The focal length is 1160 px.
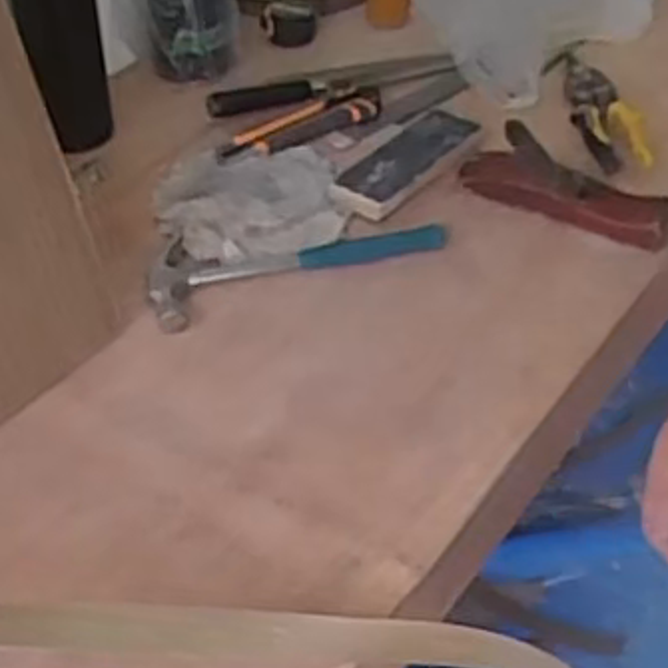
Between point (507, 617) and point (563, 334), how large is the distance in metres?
0.651

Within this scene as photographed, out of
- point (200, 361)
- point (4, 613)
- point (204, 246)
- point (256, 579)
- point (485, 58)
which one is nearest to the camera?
point (4, 613)

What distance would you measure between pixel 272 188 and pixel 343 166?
0.247ft

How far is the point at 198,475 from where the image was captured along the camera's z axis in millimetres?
827

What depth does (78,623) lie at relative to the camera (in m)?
0.676

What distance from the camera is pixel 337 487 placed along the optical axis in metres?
0.821

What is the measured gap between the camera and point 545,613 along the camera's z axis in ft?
4.877

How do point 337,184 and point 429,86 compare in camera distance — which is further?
point 429,86

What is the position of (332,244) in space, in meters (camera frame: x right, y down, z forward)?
(-0.002, -0.078, 1.004)

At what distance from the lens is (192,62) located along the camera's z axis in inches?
49.00

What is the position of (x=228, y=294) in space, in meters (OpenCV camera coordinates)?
(-0.088, -0.033, 0.968)

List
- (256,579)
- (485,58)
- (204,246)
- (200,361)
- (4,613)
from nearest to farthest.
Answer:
1. (4,613)
2. (256,579)
3. (200,361)
4. (204,246)
5. (485,58)

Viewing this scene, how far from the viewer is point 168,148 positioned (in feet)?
3.878

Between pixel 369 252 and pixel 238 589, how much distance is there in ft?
1.155

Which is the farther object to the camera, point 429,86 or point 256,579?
point 429,86

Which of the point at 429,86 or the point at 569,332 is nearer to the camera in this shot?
the point at 569,332

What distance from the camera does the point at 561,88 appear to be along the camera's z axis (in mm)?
1213

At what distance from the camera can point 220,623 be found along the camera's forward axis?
69.2 centimetres

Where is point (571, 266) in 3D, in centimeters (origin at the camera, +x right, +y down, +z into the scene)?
(20.4, -5.8, 99.9)

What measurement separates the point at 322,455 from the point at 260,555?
0.337 ft

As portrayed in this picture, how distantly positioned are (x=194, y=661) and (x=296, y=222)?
1.503 feet

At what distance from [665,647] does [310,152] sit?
0.775 metres

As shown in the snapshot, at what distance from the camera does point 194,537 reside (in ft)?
2.574
